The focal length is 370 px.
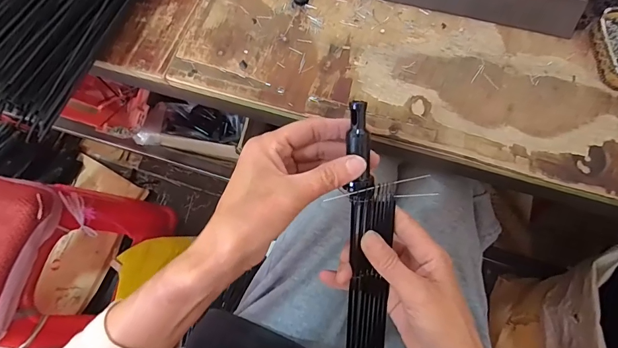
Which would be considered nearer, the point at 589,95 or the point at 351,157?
the point at 351,157

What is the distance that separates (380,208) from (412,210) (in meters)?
0.155

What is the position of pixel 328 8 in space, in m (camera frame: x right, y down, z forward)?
(0.023, -0.191, 0.422)

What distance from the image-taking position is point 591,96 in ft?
1.176

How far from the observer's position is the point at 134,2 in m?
0.444

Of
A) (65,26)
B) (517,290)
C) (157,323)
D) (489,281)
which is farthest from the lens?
(489,281)

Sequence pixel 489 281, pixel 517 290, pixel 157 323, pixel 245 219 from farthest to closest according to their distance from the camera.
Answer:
pixel 489 281 > pixel 517 290 > pixel 157 323 > pixel 245 219

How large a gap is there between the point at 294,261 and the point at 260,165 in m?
0.186

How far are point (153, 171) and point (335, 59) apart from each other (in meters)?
0.951

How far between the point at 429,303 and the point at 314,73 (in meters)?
0.257

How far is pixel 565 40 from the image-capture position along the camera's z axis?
37.8cm

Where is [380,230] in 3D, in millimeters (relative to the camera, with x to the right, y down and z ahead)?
(58, 46, 298)

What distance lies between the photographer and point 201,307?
0.954ft

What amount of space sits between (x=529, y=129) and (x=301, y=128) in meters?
0.242

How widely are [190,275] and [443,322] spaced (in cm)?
18.1

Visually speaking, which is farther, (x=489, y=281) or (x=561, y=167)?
(x=489, y=281)

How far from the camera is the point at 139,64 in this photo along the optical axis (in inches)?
16.66

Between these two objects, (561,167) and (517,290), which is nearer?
(561,167)

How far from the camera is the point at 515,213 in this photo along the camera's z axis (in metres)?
0.938

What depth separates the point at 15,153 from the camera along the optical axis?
1.105 meters

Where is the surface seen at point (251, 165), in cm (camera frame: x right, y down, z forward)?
(-4.1, -0.7, 27.0)

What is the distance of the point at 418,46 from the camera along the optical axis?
15.68 inches

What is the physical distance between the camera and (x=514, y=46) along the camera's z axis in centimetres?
38.5
